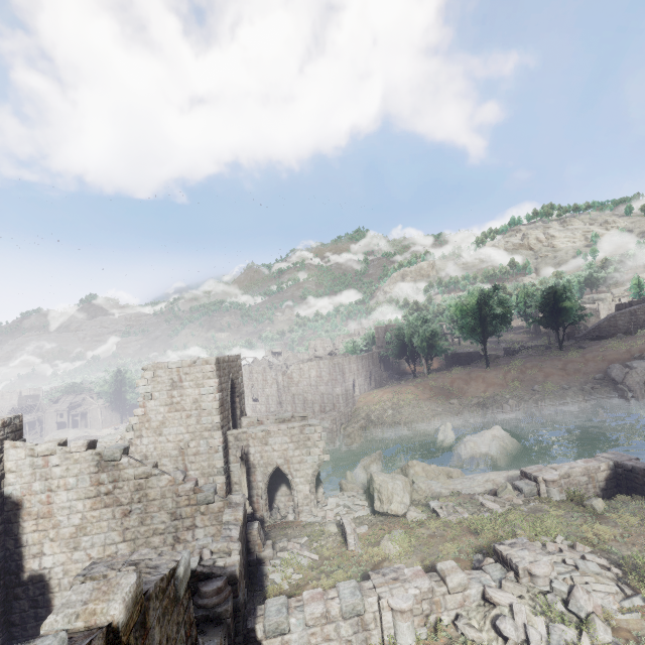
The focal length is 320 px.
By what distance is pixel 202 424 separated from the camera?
1842 centimetres

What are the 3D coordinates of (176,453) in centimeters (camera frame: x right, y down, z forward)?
(-827, 741, 1831)

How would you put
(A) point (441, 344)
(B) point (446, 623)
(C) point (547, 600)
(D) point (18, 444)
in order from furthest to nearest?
1. (A) point (441, 344)
2. (D) point (18, 444)
3. (B) point (446, 623)
4. (C) point (547, 600)

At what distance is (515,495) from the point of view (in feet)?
53.6

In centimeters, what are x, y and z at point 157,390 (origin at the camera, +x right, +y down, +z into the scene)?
(-949, 392, 1858)

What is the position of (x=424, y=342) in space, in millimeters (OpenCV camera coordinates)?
(17188, 3302, 54188)

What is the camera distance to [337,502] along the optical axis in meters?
19.4

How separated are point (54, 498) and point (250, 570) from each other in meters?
8.47

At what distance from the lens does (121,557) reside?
554 cm

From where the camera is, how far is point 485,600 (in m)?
10.3

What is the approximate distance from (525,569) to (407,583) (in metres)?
3.85

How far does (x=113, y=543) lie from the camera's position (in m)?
13.1

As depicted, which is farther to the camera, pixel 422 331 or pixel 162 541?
pixel 422 331

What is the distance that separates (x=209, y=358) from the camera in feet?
61.3

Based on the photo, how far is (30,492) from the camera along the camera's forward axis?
12875mm

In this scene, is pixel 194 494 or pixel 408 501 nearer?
pixel 194 494

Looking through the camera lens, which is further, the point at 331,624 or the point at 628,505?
the point at 628,505

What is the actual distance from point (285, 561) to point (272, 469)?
19.8ft

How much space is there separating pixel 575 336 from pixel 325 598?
5982cm

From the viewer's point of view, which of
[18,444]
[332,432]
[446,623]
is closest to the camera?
[446,623]

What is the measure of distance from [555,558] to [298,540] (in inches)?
418

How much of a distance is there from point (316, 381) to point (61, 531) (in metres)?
35.4

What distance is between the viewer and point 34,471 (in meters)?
13.0
